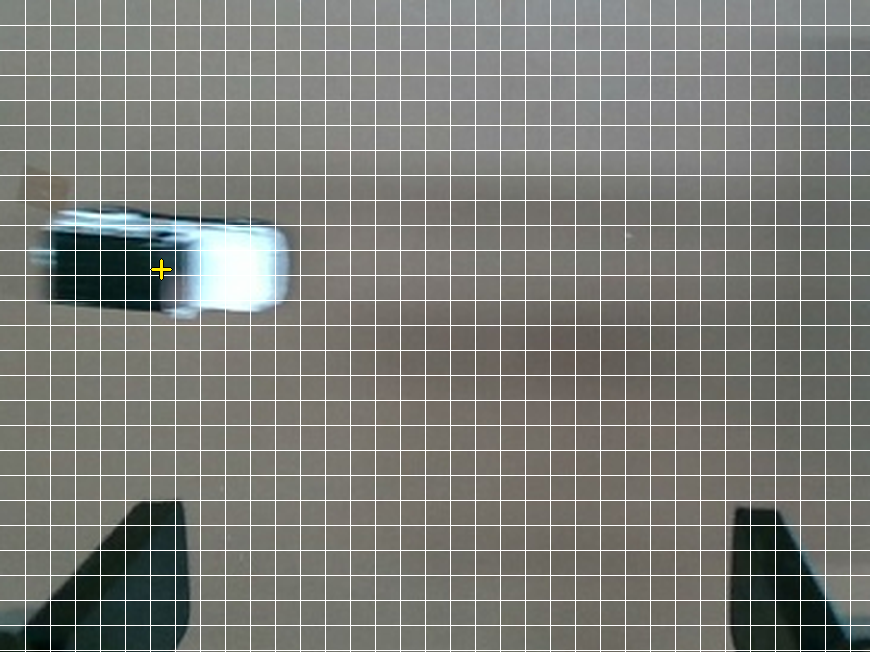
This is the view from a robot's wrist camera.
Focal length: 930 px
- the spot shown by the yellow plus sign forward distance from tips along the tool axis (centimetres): 32
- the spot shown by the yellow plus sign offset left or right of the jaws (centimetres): left by 18
